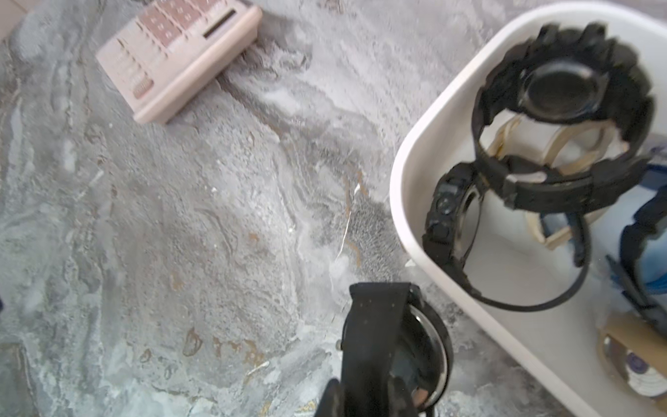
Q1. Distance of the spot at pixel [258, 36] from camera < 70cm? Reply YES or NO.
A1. YES

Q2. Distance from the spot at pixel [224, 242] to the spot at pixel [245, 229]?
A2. around 1.7cm

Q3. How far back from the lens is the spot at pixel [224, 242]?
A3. around 24.5cm

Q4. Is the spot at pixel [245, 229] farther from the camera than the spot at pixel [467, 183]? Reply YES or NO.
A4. YES

